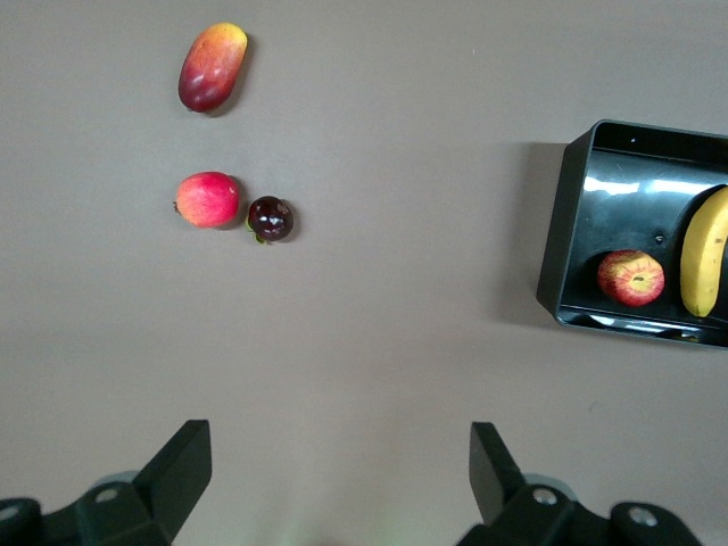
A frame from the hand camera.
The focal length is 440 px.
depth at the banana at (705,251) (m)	0.57
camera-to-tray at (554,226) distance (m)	0.59
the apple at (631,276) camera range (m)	0.55
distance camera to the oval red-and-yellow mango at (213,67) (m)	0.55
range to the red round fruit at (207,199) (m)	0.57
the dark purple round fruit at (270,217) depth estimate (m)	0.58
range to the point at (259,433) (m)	0.67
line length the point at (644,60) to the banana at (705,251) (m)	0.26
